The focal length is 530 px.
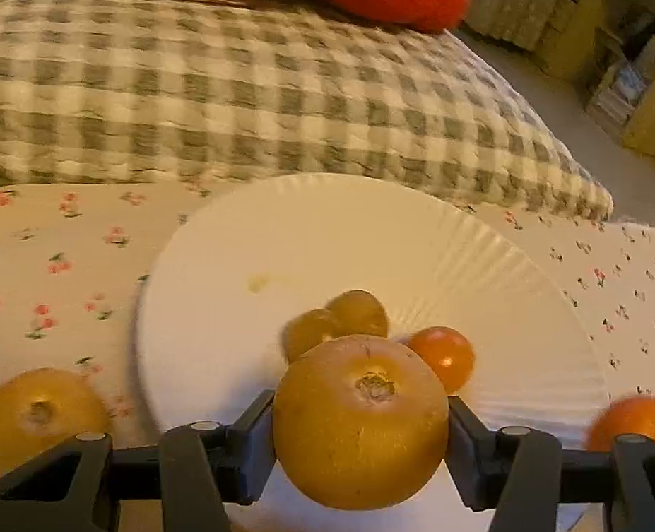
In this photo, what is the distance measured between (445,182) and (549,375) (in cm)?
18.0

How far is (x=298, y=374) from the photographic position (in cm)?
13.5

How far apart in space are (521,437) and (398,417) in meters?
0.03

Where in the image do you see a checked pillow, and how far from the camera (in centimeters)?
(177, 97), 29.2 centimeters

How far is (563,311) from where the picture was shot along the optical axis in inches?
10.22

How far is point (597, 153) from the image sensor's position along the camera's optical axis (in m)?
1.59

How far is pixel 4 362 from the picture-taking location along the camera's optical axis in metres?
0.20

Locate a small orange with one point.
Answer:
(443, 355)

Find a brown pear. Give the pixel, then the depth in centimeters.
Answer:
(361, 422), 12.2 centimeters

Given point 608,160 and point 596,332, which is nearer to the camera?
point 596,332

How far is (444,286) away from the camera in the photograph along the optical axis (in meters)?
0.28

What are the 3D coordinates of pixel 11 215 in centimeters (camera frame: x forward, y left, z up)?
(25.2, 17.5, 2.9)

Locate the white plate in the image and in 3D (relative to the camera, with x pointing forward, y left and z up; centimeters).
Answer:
(304, 232), at (26.8, 1.2, 1.7)

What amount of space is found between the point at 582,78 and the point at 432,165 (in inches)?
89.28

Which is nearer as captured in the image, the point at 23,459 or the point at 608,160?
the point at 23,459

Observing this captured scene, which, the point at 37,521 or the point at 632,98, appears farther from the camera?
the point at 632,98

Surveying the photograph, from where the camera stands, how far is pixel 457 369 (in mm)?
230

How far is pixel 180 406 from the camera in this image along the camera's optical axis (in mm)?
172

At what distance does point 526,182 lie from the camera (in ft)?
1.31

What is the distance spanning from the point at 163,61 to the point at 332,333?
196mm

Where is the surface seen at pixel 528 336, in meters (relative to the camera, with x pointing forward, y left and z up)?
(0.257, -0.104, -0.036)
